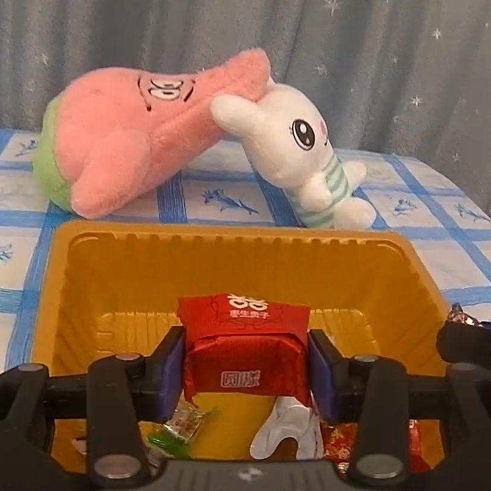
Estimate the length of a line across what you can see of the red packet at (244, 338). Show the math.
True size ≈ 3.1 cm
Edges: (241, 392), (247, 298)
Size in pixels = √((247 − 241)² + (392 − 298)²) = 94 px
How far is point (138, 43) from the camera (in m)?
0.617
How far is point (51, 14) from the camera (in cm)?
51.0
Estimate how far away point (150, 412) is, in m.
0.096
